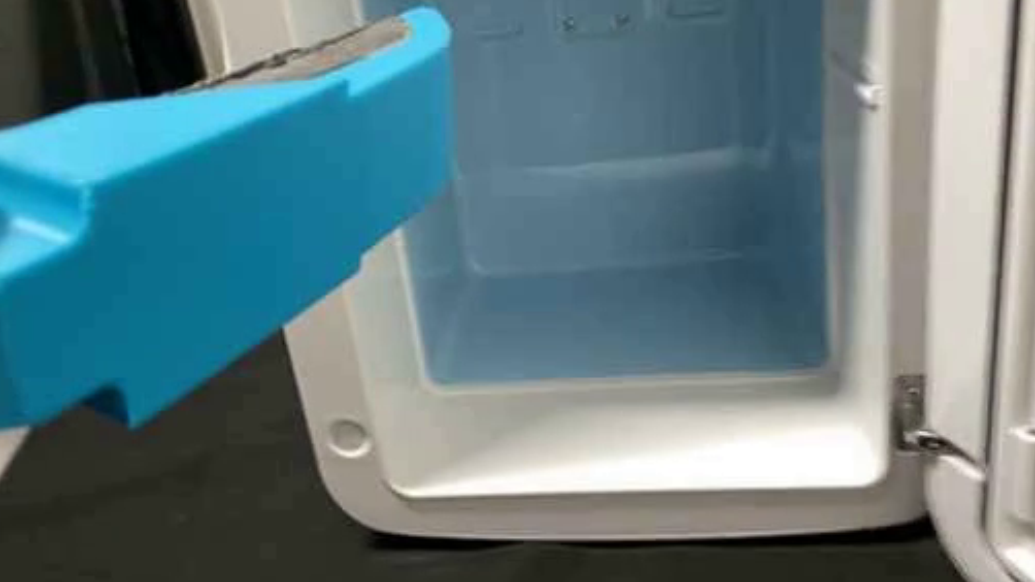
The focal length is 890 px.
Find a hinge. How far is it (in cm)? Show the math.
Location: (914, 438)
Edges: (921, 376), (929, 452)
Size in the image = sqrt((929 - 921)^2 + (452 - 376)^2) = 76 px
Actual size: about 3.0 cm
Depth = focal length * actual size / size in the image = 890 * 3.0 / 76 = 35.1 cm
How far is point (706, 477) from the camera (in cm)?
40.0
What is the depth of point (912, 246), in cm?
33.4
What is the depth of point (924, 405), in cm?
35.3
